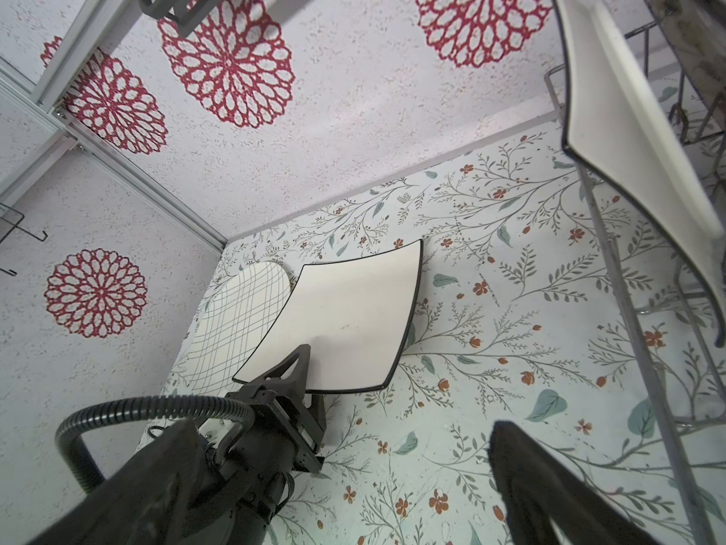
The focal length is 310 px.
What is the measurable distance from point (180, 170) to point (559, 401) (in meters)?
0.753

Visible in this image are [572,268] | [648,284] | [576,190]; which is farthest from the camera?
[576,190]

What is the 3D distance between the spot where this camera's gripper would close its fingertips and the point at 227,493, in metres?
0.156

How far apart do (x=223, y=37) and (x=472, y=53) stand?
361mm

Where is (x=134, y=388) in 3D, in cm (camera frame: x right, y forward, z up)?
(-48.0, 61.5, -22.7)

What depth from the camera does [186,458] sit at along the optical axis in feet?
0.290

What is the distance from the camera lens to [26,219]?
1.660 feet

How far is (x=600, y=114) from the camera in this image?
0.440ft

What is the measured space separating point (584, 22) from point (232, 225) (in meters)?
0.767

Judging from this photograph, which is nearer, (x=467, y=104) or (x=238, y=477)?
(x=238, y=477)

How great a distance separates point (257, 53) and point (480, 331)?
0.483 meters

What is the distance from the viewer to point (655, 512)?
21.5 cm

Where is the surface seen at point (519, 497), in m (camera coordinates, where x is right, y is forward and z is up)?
(0.042, 0.086, -0.057)

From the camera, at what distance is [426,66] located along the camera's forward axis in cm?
44.3

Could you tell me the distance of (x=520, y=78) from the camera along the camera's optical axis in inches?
17.40

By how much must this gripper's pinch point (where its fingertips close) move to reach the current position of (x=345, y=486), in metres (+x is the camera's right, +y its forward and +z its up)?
(-0.012, 0.226, -0.160)

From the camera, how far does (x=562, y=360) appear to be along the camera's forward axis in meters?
0.283

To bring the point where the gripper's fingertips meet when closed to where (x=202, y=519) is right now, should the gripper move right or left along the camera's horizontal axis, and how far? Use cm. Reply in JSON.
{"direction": "left", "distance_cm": 8.7}

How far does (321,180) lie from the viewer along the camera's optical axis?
0.629 metres

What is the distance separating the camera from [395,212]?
1.631ft

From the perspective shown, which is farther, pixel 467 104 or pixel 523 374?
pixel 467 104

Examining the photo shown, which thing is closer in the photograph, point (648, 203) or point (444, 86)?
point (648, 203)

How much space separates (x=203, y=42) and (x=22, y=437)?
25.96 inches

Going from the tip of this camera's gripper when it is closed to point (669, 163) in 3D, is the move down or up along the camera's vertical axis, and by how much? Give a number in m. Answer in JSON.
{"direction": "up", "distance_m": 0.098}

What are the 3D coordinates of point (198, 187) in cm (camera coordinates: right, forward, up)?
(-38.7, 68.6, 18.6)

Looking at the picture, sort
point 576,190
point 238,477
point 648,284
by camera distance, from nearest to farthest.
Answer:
point 238,477 < point 648,284 < point 576,190

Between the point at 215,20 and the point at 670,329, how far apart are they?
61.6 cm
